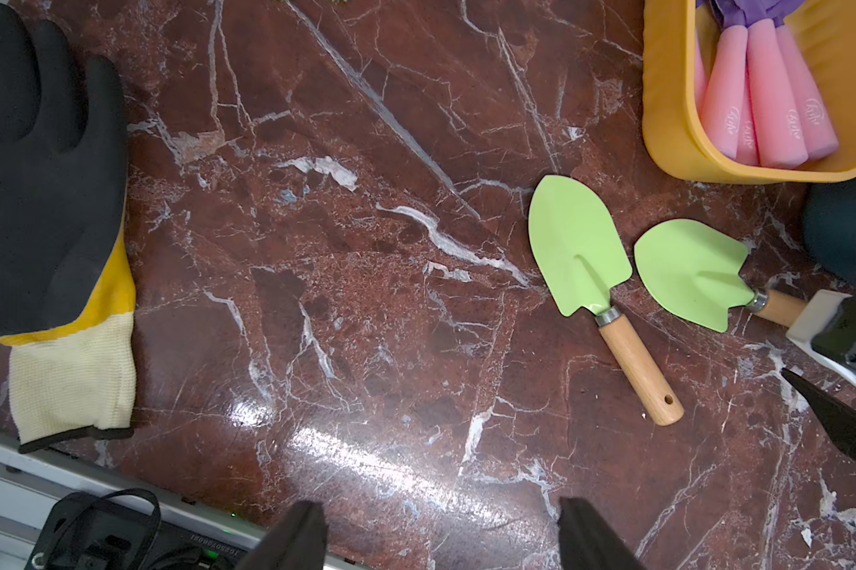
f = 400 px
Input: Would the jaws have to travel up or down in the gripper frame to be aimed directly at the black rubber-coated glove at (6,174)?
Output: up
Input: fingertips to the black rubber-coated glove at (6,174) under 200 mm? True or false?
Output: false
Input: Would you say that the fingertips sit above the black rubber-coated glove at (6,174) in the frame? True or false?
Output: false
